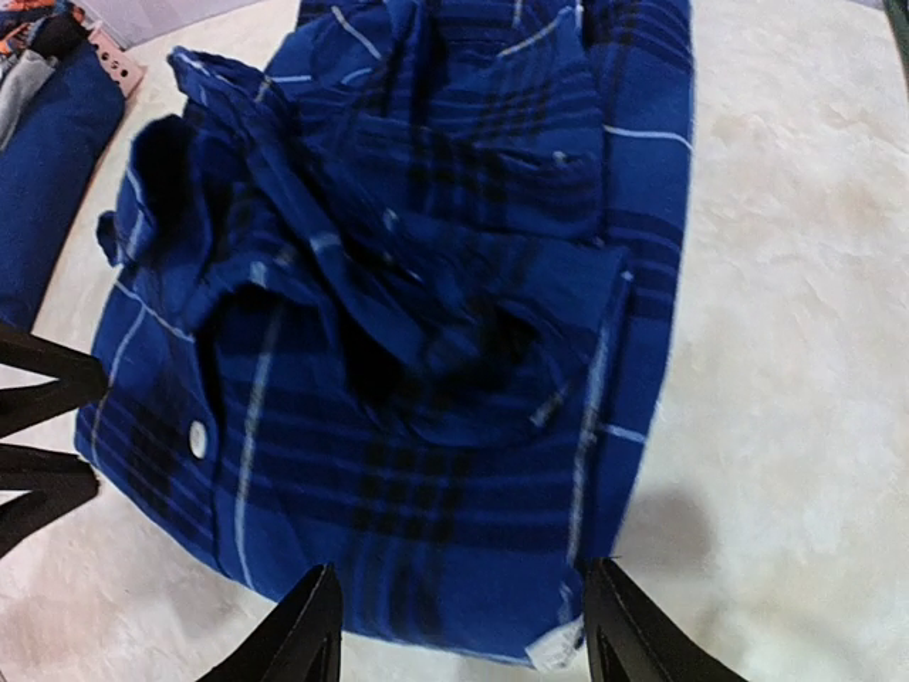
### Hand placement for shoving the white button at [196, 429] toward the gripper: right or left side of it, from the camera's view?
Left

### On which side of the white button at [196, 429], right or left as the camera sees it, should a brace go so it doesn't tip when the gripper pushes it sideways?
Left

